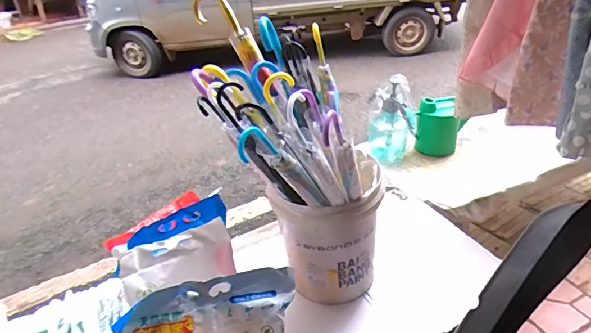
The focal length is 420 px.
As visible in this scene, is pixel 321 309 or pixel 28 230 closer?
pixel 321 309

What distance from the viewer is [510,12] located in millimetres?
1126

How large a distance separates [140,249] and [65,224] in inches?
63.81

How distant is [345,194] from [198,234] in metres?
0.337

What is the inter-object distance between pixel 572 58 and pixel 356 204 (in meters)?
0.645

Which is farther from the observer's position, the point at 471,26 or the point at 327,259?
the point at 471,26

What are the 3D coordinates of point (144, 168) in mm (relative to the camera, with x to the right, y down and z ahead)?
(-999, 13, 2783)

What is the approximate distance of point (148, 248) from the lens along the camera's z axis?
0.885 meters

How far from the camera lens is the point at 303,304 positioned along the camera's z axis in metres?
1.152

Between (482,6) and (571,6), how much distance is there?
24.0 centimetres

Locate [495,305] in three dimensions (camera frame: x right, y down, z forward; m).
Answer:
(0.138, 0.096, 0.291)

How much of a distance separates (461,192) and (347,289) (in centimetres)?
64.5

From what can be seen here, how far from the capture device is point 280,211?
1.049m

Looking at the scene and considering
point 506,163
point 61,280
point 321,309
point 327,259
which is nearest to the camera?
point 327,259

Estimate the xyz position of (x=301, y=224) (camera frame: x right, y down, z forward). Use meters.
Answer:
(0.014, 0.133, 0.976)

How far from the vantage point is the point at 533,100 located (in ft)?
3.877

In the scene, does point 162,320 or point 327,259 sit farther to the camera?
point 327,259

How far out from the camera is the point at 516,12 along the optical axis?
44.30 inches

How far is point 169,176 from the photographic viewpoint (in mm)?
2715

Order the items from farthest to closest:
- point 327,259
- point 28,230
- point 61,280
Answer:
1. point 28,230
2. point 61,280
3. point 327,259

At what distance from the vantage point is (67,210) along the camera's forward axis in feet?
7.922

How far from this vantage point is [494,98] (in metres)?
1.317

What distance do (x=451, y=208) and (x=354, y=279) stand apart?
52.2 cm
